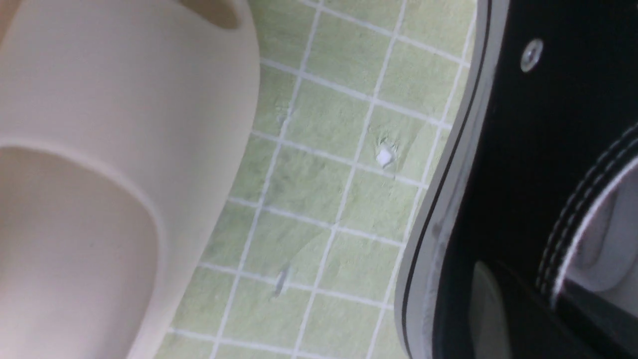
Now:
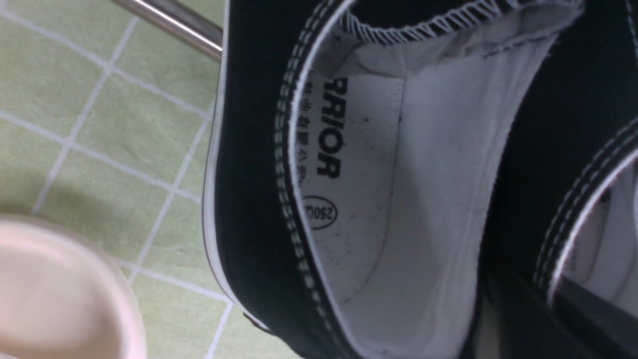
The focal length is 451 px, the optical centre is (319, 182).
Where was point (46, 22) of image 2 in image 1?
out of view
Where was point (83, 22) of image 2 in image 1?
out of view
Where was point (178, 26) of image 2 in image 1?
out of view
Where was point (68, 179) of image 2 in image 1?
out of view
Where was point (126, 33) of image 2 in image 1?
out of view
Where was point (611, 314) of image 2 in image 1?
on the gripper
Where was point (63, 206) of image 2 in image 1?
out of view
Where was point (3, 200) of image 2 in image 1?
out of view
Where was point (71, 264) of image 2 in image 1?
out of view
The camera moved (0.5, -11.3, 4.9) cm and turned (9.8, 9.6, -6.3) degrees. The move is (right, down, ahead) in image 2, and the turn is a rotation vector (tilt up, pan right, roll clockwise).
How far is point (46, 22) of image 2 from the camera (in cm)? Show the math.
In image 1: out of view, so can't triangulate
Depth ≈ 20.7 cm
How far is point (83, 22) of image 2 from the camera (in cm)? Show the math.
In image 1: out of view, so can't triangulate
Depth ≈ 21.3 cm
